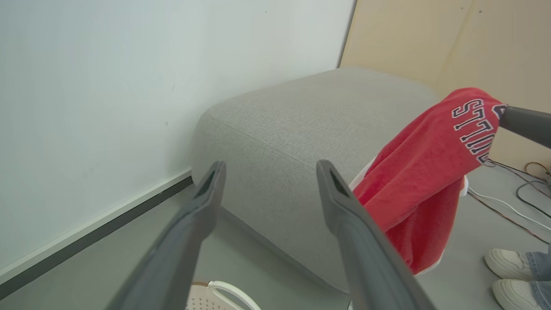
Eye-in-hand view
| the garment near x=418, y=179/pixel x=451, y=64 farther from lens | pixel x=451, y=64 |
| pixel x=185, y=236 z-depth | 7.4 cm |
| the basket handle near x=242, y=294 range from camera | 39.3 cm |
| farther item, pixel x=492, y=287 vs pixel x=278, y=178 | pixel x=492, y=287 |
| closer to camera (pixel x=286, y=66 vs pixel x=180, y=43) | pixel x=180, y=43 |
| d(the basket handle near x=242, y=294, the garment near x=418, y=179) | 34.6 cm |
